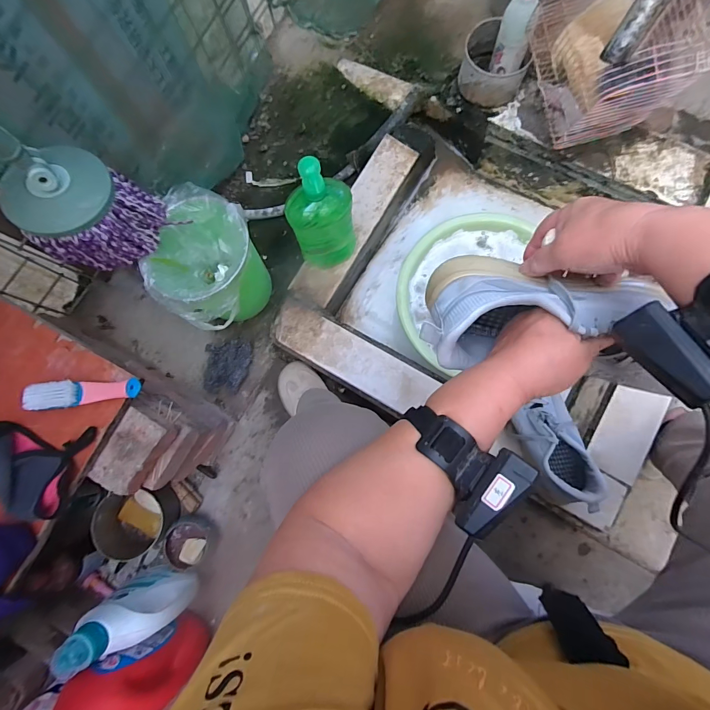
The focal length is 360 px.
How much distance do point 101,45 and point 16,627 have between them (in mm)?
984

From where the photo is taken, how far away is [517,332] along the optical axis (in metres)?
0.317

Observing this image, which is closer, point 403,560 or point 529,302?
point 403,560

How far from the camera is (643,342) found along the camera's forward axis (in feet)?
0.798

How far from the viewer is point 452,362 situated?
0.344 meters

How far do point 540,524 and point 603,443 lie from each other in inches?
8.57

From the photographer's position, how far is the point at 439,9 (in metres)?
0.975

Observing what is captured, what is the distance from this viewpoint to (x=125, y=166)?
752 millimetres

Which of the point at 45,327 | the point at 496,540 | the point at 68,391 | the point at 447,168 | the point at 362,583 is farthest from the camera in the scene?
the point at 447,168

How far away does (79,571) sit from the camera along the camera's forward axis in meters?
0.686

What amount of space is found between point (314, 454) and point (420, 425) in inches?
4.30

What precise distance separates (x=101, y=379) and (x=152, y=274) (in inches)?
9.55

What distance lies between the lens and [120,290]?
908 millimetres

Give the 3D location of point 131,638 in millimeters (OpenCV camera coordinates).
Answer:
(-368, 467, 598)

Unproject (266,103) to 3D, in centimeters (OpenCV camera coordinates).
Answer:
(-23.7, -67.7, 97.7)

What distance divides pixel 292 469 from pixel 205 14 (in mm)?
947

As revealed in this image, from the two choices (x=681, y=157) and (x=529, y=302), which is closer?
(x=529, y=302)

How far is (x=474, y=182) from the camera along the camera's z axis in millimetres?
910

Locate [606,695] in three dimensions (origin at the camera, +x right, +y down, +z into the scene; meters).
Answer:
(0.164, 0.222, 0.236)

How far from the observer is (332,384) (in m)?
0.827

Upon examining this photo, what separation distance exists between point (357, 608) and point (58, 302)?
951mm

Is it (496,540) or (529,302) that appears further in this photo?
(496,540)

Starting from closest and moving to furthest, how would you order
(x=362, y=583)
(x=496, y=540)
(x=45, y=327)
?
(x=362, y=583)
(x=45, y=327)
(x=496, y=540)
